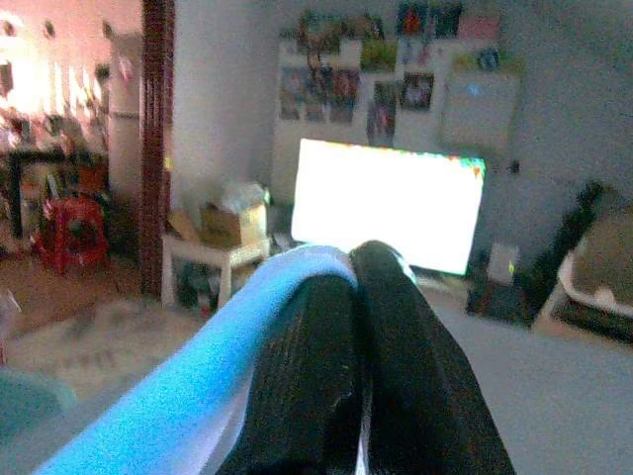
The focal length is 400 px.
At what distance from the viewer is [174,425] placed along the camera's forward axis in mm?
71

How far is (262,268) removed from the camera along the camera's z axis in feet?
0.290

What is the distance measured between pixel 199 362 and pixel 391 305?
0.121 feet

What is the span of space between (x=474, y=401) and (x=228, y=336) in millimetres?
44

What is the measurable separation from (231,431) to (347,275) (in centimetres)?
3.7

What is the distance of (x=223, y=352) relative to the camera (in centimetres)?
7.5

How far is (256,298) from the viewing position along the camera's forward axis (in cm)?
8.0

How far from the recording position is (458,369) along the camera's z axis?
63 mm

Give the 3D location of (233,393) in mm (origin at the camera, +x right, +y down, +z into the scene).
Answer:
(-15, 30, 75)

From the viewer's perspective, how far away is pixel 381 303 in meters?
0.073

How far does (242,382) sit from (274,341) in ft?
0.043

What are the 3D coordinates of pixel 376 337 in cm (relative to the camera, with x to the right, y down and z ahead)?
(1.0, 1.7, 6.6)

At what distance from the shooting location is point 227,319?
79 mm

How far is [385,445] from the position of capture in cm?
6.3

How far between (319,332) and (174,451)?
3.4cm

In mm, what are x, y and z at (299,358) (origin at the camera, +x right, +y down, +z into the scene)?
(-3, 19, 62)

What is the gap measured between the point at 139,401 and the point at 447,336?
0.185 feet

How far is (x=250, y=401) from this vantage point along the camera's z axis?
61mm
